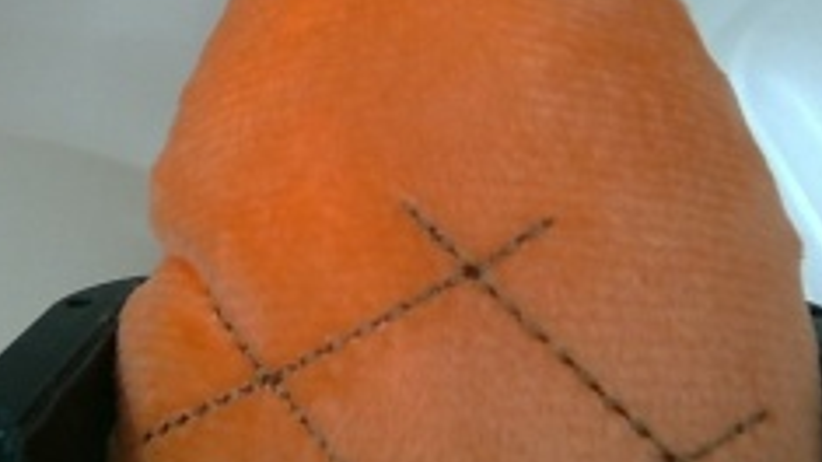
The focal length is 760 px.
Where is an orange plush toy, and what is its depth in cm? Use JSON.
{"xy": [473, 334], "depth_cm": 6.6}
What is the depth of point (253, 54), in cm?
7.4
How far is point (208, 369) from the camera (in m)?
0.071
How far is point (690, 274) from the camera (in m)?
0.066
